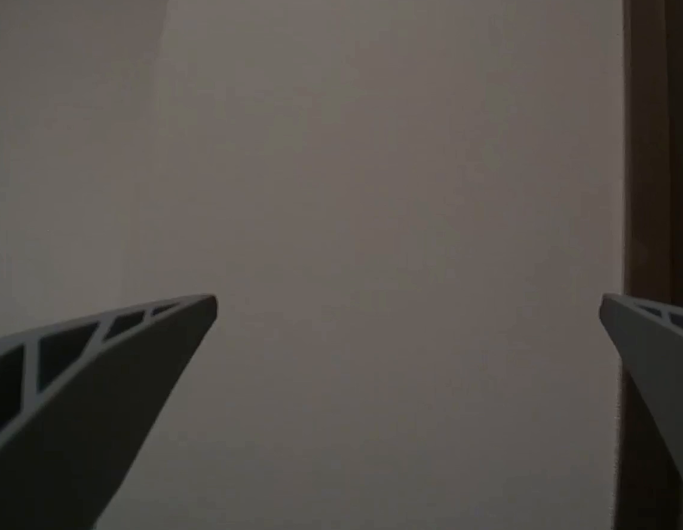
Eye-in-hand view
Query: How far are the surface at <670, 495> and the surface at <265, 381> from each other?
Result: 0.208 m
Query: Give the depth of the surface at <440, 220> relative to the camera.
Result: 0.310 m
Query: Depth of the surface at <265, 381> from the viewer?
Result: 0.327 m
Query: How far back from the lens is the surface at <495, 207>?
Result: 0.304 m
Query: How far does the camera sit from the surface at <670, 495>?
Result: 0.260 m
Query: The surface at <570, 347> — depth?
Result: 0.296 m
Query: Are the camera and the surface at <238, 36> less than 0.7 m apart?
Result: Yes
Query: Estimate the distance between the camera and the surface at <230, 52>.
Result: 0.338 m
